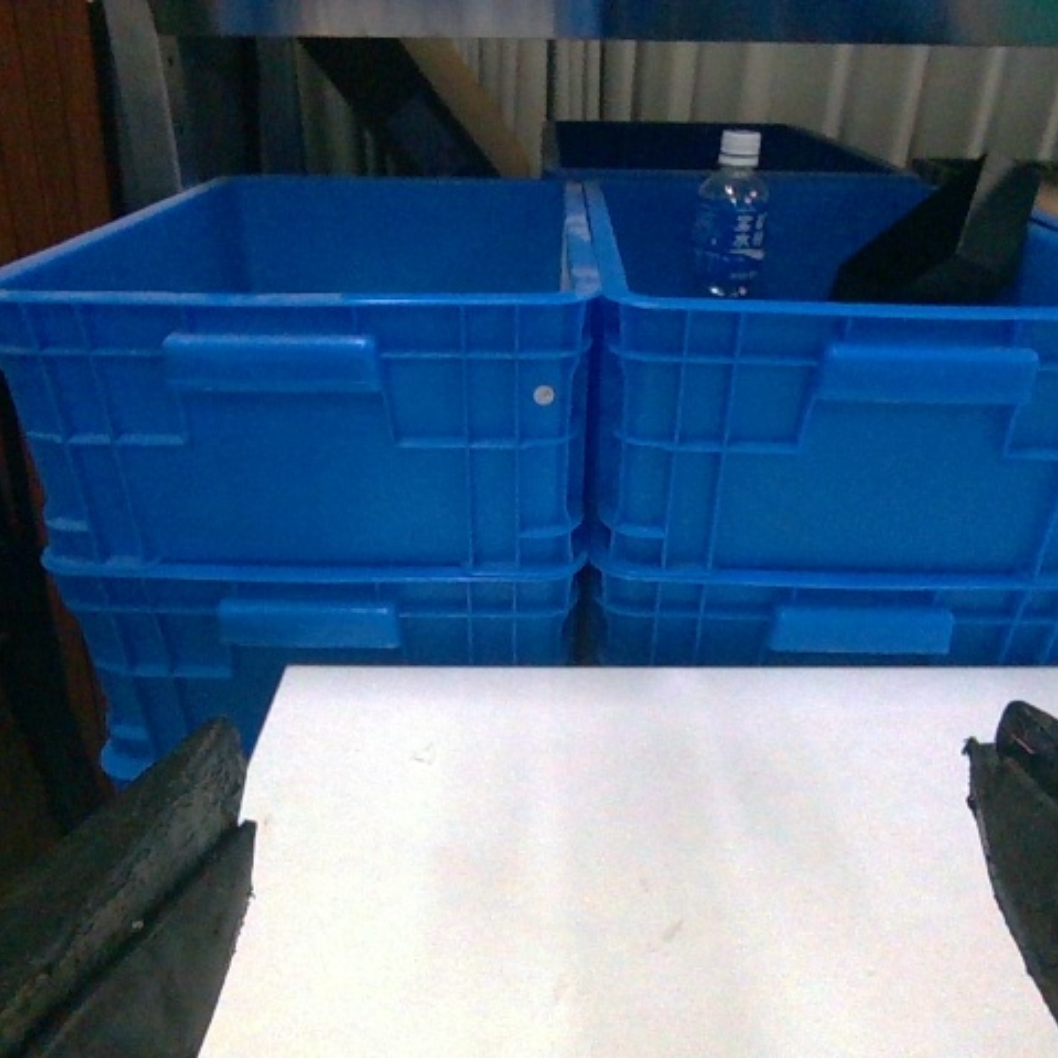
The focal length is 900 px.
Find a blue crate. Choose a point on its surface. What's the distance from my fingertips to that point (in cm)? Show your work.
Where the fingertips would meet: pixel (617, 751), depth ≈ 10.0 cm
Blue crate: pixel (267, 369), depth ≈ 42.4 cm
Forward = object depth - fingertip depth = 42.4 - 10.0 = 32.4 cm
Right of the fingertips ≈ -13.8 cm
Down from the fingertips ≈ -10.9 cm
Straight-line distance = sqrt(forward^2 + right^2 + down^2) = sqrt(32.4^2 + (-13.8)^2 + (-10.9)^2) = 36.9 cm
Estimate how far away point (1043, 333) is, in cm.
42.8
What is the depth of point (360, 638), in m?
0.51
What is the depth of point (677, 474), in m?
0.47
